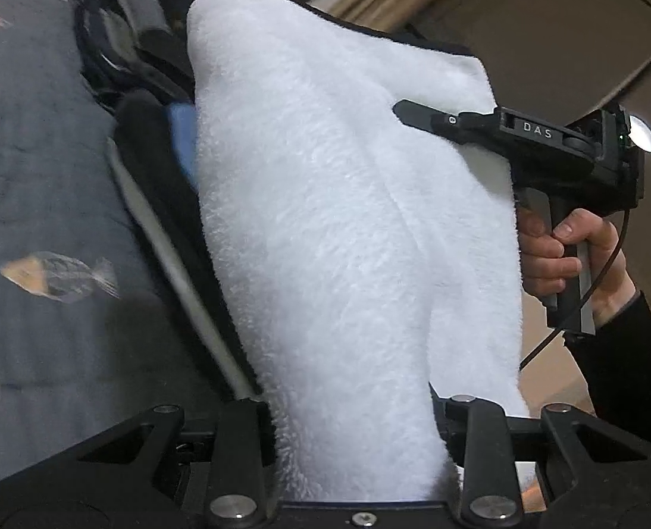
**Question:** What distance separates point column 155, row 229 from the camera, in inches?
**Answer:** Point column 155, row 229 sits about 20in away.

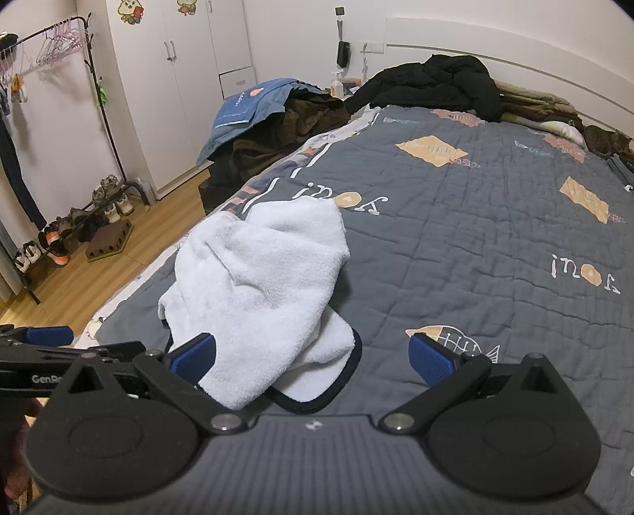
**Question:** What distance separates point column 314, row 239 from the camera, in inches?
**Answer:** Point column 314, row 239 sits about 15in away.

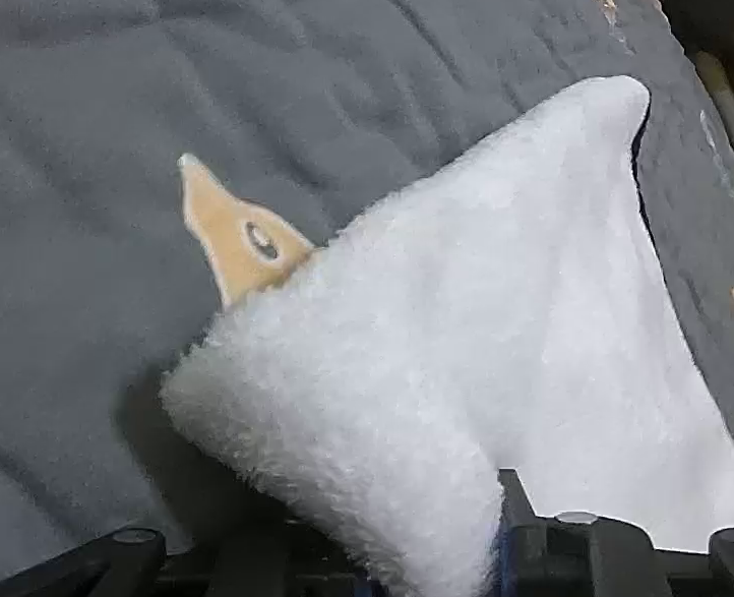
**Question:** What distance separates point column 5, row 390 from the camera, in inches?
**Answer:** Point column 5, row 390 sits about 4in away.

